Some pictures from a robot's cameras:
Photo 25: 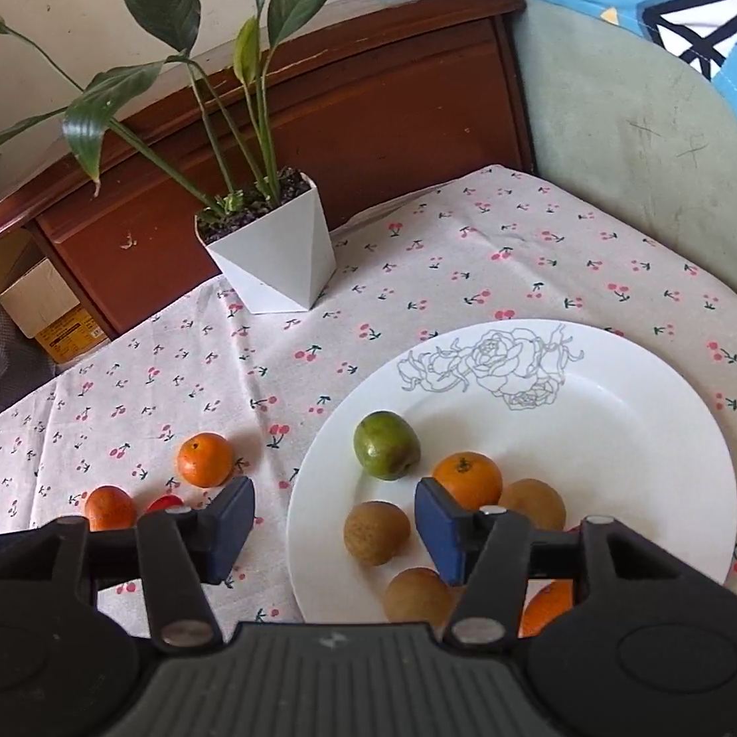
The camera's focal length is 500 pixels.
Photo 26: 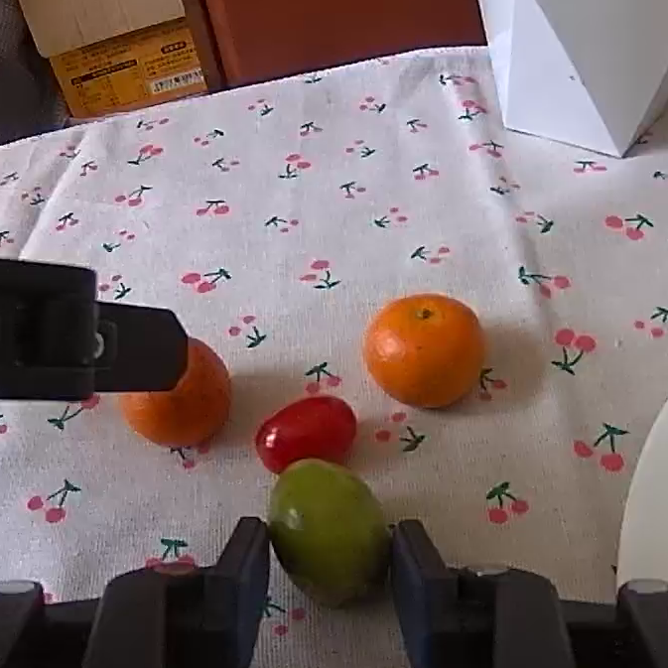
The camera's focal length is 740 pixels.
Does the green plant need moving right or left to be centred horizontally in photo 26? left
